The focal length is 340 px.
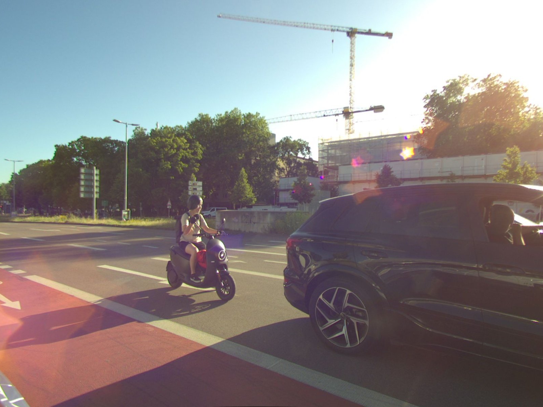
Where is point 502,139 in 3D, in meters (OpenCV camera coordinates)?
(32.66, -8.76, 49.40)

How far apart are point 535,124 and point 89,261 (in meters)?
55.5

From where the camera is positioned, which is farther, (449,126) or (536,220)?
(449,126)

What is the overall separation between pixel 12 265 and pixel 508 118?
5697 cm

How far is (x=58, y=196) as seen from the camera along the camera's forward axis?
74.8 metres

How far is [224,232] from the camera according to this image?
5.70 metres

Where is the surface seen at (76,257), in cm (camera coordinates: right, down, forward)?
(-611, 164, 1037)

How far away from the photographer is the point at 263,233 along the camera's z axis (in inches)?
653

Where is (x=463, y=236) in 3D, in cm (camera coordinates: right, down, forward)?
(153, 26, 279)

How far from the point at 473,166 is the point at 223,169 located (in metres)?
46.8

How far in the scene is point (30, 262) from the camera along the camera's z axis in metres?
9.31

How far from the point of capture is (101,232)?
66.8 ft

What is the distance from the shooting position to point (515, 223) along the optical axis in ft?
11.2

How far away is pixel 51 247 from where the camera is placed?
13.0m

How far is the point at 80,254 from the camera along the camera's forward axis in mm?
10947

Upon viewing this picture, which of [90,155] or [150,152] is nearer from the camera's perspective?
[150,152]

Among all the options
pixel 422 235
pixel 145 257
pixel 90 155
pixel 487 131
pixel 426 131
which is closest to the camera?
pixel 422 235

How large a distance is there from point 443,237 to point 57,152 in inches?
3607

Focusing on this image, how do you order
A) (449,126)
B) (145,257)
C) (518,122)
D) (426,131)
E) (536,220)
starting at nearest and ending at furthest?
(536,220)
(145,257)
(518,122)
(449,126)
(426,131)

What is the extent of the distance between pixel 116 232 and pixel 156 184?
4530 centimetres

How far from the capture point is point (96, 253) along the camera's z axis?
10.9 metres

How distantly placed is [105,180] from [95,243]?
65.6m
